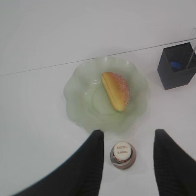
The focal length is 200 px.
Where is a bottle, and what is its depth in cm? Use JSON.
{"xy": [123, 154], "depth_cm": 34.9}
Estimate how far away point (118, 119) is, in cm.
52.7
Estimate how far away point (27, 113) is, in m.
0.551
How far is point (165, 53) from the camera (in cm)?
50.9
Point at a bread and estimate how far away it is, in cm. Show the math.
Pixel: (115, 91)
Opposite edges: (109, 72), (125, 108)
Span in pixels = sqrt((125 - 109)^2 + (108 - 72)^2) = 39 px
True span: about 10.5 cm
Depth = focal length * true span / span in pixels = 200 * 10.5 / 39 = 53.8 cm
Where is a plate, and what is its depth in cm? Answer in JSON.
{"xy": [78, 98], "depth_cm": 53.1}
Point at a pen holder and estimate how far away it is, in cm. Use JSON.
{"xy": [178, 65], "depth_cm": 55.4}
